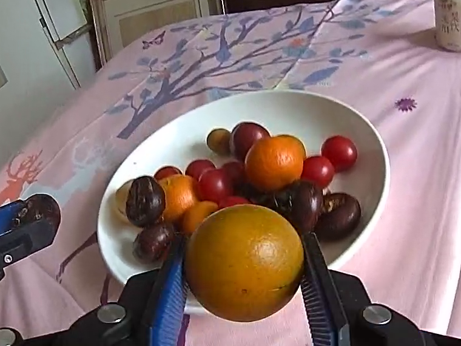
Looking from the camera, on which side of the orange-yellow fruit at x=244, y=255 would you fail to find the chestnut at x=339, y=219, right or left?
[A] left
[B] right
A
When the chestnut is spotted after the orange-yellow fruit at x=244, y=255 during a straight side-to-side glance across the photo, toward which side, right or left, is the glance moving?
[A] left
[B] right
B
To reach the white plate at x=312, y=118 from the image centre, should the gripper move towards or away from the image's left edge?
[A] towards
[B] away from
B
